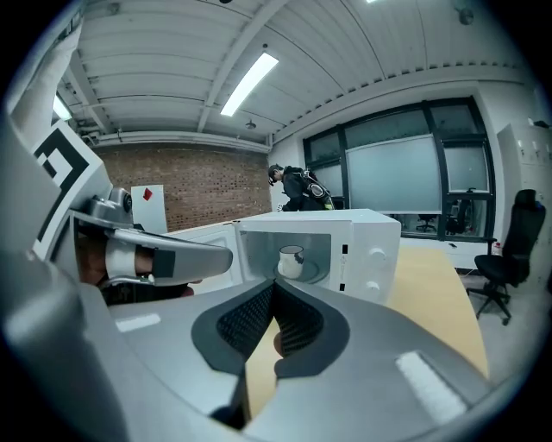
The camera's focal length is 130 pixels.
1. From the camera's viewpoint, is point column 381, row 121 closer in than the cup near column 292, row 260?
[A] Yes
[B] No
B
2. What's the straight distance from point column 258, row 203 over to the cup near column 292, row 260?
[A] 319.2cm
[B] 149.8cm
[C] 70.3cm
A
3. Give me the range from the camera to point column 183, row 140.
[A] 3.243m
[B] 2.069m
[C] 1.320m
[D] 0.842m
B
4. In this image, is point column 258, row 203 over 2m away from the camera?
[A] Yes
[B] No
A
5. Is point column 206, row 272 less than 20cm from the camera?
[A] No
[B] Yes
B
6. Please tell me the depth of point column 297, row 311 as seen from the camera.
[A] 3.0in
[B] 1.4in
A
